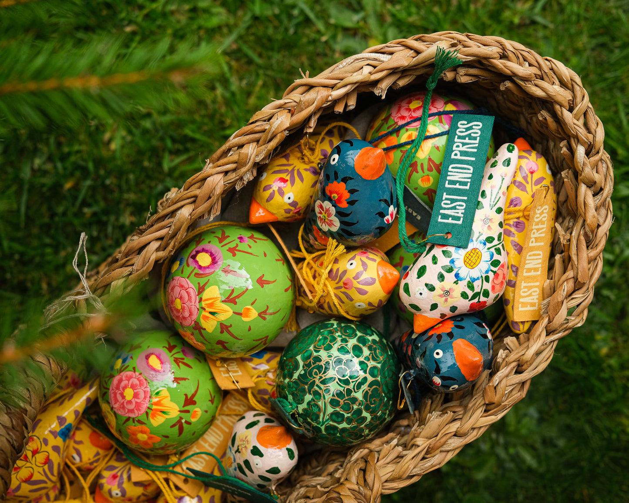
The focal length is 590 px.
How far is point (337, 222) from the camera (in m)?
0.337
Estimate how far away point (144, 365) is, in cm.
34.5
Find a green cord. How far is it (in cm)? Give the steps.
Pixel: (414, 147)
Endpoints: (399, 241), (441, 47)
Apparent span = √((441 - 399)² + (241 - 47)²) = 198 px
Actual span ≈ 11.7 cm
Depth = focal length · actual span / apparent span = 590 · 11.7 / 198 = 34.9 cm
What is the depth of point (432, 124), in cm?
35.1
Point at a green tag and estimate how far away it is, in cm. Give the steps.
Pixel: (460, 179)
Endpoints: (446, 243), (474, 115)
Apparent span = √((474 - 446)² + (243 - 115)²) = 131 px
Actual span ≈ 7.6 cm
Depth = focal length · actual span / apparent span = 590 · 7.6 / 131 = 34.2 cm
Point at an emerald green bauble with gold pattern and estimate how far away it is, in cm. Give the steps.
Pixel: (337, 381)
Endpoints: (322, 443), (353, 323)
Apparent span = √((353 - 322)² + (443 - 323)²) = 124 px
Actual span ≈ 7.3 cm
Depth = focal length · actual span / apparent span = 590 · 7.3 / 124 = 34.7 cm
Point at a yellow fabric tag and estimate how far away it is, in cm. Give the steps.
Pixel: (534, 258)
Endpoints: (524, 320), (546, 188)
Apparent span = √((546 - 524)² + (320 - 188)²) = 134 px
Actual span ≈ 7.9 cm
Depth = focal length · actual span / apparent span = 590 · 7.9 / 134 = 34.8 cm
